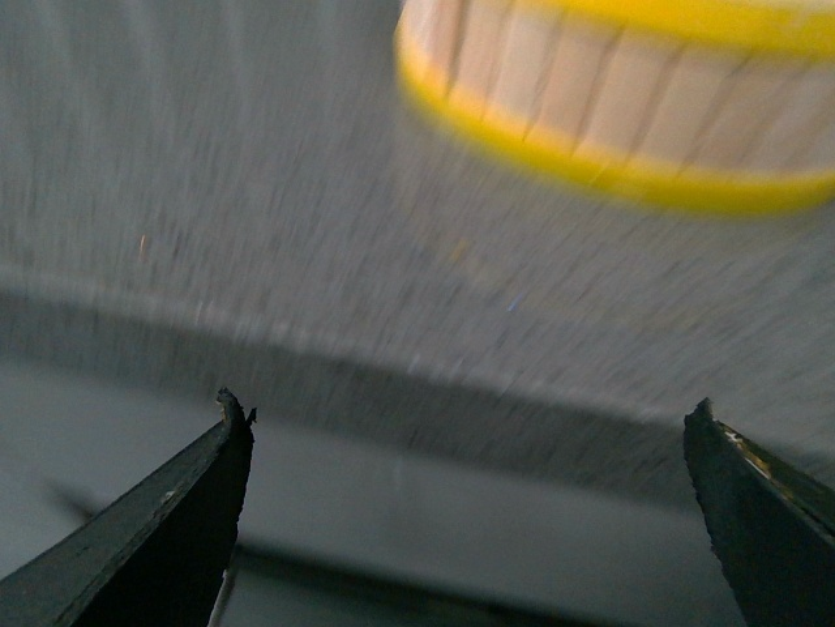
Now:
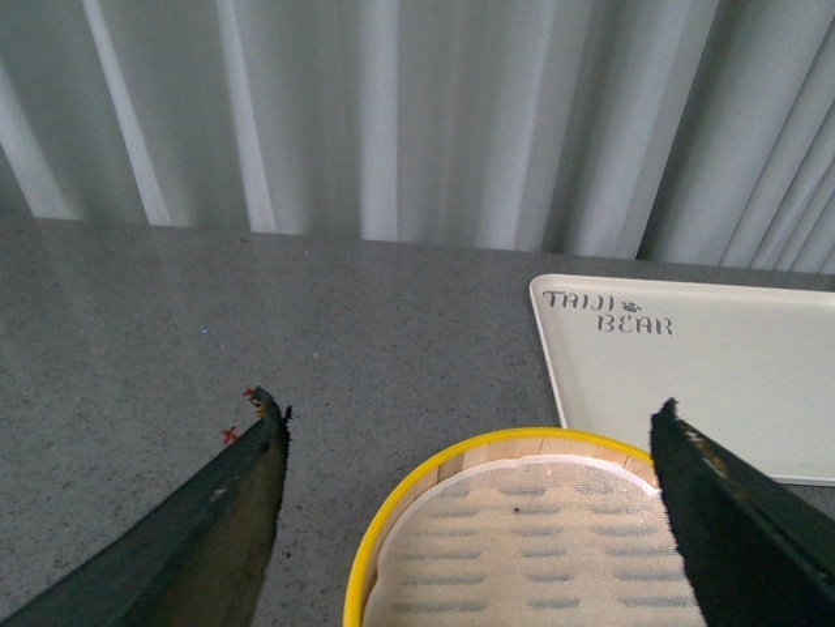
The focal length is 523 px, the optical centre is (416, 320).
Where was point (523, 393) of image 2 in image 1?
out of view
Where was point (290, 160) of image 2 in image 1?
out of view
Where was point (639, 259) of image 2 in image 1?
out of view
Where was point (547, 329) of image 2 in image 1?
out of view
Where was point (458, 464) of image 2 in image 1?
out of view
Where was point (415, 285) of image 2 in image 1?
out of view
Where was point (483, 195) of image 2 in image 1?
out of view
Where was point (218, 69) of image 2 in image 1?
out of view
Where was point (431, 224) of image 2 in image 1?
out of view
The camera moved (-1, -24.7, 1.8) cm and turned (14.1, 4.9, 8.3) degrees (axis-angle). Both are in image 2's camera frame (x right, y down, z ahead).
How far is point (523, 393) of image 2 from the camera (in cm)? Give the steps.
In image 1: out of view, so can't triangulate
Depth by eye ≈ 44.4 cm
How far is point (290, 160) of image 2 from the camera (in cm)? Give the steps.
In image 1: out of view, so can't triangulate
Depth by eye ≈ 61.5 cm
